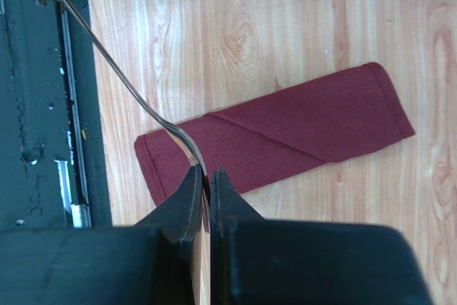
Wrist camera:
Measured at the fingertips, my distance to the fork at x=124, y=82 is 8.3 in.
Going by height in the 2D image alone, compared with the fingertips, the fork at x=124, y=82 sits higher.
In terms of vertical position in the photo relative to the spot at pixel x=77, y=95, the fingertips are further down.
